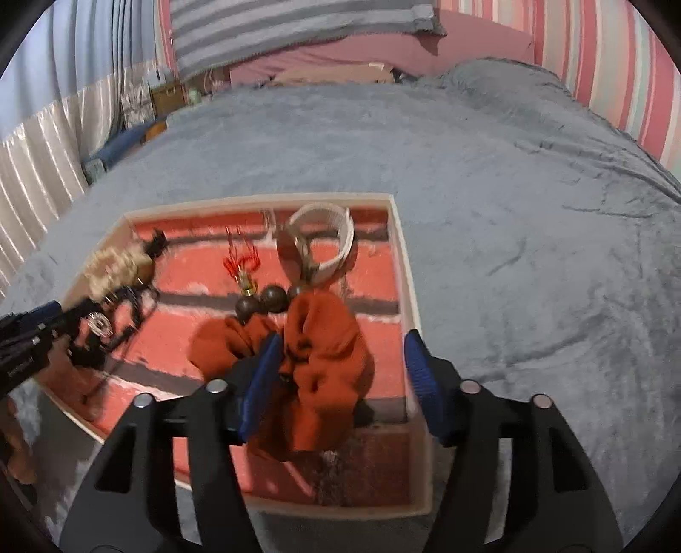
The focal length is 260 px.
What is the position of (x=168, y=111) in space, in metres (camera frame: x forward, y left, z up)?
(1.403, 1.300, 1.211)

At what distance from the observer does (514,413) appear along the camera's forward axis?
2.48 inches

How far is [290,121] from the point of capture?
0.55 meters

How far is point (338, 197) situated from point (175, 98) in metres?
2.15

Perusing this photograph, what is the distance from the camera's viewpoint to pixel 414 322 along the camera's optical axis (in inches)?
5.64

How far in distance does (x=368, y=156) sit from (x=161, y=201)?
0.33 meters

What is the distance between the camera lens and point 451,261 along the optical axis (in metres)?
0.22

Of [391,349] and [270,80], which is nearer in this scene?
[391,349]

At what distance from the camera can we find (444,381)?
0.266 feet

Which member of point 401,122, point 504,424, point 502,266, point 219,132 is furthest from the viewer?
point 219,132

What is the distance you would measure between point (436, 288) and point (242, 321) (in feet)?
0.49

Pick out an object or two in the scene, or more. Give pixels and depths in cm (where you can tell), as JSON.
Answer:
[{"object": "brown bead bracelet", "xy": [268, 300]}, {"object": "grey bed", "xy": [533, 213], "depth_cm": 26.7}, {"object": "orange scrunchie", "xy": [324, 362], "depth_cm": 11.9}]

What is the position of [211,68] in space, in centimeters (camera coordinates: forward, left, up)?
(121.4, 86.4, 136.2)

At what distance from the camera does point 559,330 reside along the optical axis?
0.516 ft

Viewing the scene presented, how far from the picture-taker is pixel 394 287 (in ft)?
0.65

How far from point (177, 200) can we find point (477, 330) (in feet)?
1.32

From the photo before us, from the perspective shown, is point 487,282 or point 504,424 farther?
point 487,282

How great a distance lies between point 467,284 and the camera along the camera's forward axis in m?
0.20
